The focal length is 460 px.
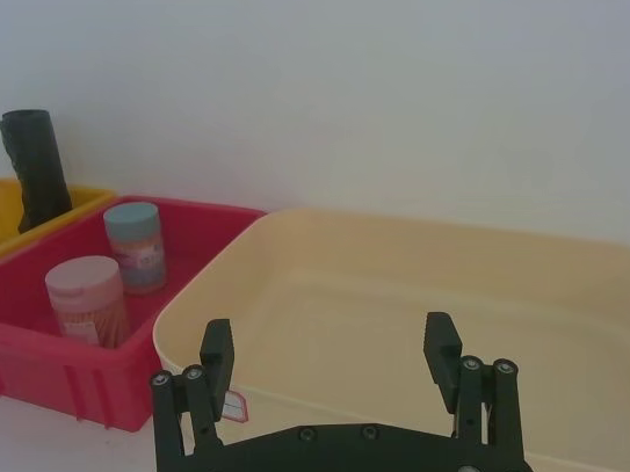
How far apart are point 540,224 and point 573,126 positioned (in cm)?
8.4

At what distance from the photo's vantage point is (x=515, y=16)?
0.344 metres

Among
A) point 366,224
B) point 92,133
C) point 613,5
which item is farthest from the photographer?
point 92,133

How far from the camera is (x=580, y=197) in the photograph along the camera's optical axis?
381mm

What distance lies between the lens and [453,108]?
1.241 feet

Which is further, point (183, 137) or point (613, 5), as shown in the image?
point (183, 137)

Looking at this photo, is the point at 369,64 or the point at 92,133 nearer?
the point at 369,64

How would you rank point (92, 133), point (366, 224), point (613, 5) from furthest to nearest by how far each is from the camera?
point (92, 133)
point (366, 224)
point (613, 5)

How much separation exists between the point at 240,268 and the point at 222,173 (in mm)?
126

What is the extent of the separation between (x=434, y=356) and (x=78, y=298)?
9.88 inches

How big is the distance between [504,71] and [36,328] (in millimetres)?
444

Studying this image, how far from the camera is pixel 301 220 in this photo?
0.447m

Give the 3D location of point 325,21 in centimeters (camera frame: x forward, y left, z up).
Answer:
(37.7, -0.8, 17.7)

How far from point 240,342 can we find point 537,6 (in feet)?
1.132

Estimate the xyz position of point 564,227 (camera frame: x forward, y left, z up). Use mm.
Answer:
(393, -215, 7)

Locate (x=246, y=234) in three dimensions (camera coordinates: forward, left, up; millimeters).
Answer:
(402, 60, 1)

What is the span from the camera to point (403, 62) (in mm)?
374

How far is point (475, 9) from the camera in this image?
13.71 inches

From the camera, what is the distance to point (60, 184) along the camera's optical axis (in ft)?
1.580

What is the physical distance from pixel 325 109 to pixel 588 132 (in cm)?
21.4

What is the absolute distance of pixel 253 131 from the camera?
0.437m

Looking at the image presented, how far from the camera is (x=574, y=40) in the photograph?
0.340 metres

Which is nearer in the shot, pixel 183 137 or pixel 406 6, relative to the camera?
pixel 406 6
